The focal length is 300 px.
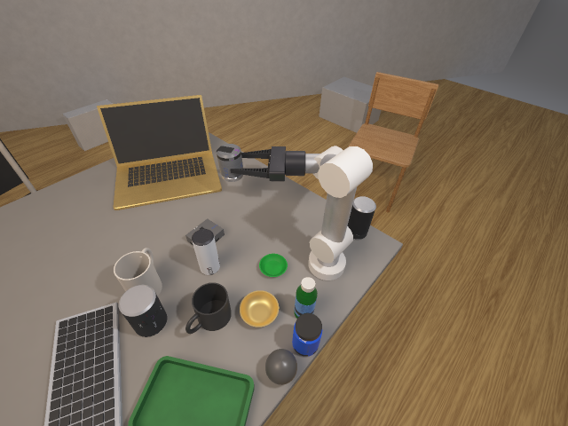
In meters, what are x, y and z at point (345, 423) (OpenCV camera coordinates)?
(0.281, 0.960, 1.387)

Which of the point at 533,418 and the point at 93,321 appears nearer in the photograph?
the point at 93,321

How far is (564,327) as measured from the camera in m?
1.74

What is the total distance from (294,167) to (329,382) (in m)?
1.17

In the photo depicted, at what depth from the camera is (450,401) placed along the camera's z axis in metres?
1.46

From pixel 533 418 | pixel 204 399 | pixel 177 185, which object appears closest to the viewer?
pixel 204 399

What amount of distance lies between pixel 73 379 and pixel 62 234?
453mm

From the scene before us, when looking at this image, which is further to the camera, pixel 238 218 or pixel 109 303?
pixel 238 218

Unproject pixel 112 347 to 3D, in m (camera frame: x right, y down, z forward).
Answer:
(-0.373, 0.292, 0.661)

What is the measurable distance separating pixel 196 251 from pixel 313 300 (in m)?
0.31

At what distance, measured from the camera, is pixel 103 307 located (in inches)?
28.67

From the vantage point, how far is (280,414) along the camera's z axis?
1406 mm

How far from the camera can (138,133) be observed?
1.09 m

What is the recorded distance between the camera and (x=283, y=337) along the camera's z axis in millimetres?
704

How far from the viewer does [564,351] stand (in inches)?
64.76

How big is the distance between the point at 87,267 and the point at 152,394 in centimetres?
40.2

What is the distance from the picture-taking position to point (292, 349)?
2.251ft
